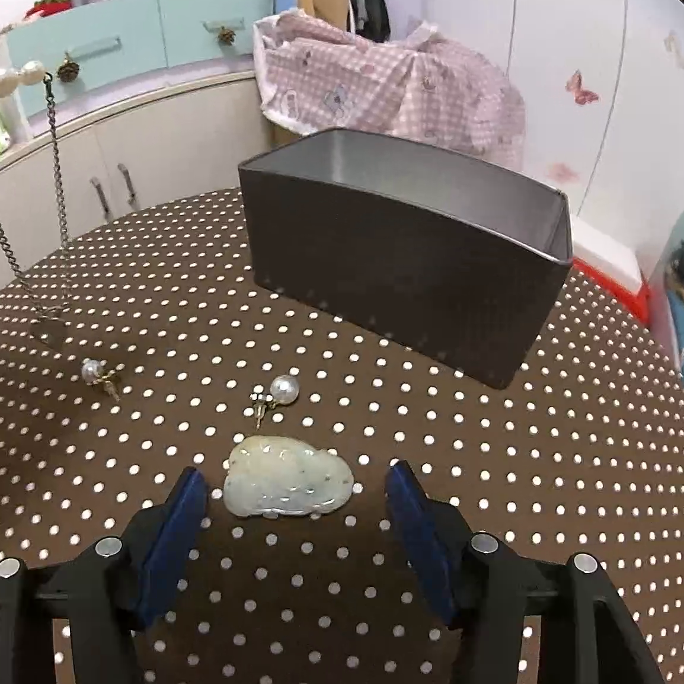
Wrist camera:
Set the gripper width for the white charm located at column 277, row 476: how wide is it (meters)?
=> 0.03 meters
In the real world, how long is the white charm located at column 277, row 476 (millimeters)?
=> 43 millimeters
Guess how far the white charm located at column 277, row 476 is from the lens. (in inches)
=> 5 inches
